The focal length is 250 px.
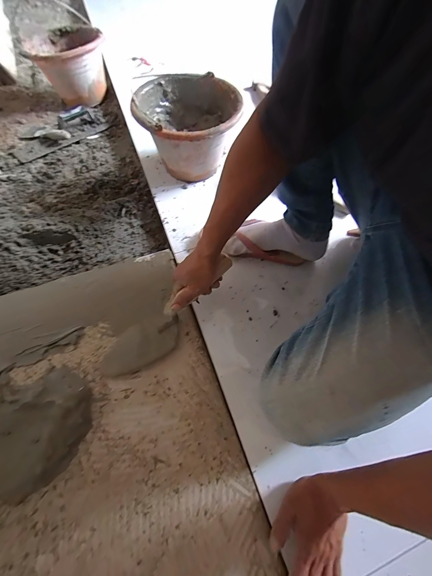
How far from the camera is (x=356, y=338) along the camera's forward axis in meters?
0.32

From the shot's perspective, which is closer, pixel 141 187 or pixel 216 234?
pixel 216 234

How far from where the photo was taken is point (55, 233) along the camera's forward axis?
1.919ft

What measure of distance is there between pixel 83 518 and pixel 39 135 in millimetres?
1045

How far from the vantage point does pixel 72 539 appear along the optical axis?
0.35 meters

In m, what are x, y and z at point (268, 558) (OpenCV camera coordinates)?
(0.074, 0.380, 0.350)

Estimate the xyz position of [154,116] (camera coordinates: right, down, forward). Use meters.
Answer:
(-0.158, -0.441, 0.643)

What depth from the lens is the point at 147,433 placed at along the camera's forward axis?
41.3cm

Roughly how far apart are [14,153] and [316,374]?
3.425 feet

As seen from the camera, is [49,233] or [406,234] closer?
[406,234]

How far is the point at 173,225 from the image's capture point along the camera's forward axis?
0.61 m

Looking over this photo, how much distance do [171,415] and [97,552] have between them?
0.19 metres

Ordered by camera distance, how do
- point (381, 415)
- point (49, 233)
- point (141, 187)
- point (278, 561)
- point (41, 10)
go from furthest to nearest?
point (41, 10), point (141, 187), point (49, 233), point (278, 561), point (381, 415)

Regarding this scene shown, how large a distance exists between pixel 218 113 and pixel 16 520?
90.2 cm

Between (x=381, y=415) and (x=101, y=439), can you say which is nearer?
(x=381, y=415)

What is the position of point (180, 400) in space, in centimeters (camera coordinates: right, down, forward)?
(-6.1, 19.7, 43.5)

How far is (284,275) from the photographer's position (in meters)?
0.56

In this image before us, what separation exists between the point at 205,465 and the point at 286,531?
0.13 m

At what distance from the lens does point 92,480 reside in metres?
0.38

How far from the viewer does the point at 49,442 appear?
37.7 cm

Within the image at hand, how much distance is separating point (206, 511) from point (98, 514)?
0.517 feet

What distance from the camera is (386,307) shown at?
12.74 inches

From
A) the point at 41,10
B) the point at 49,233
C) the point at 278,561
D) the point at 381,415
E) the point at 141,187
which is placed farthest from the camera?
the point at 41,10
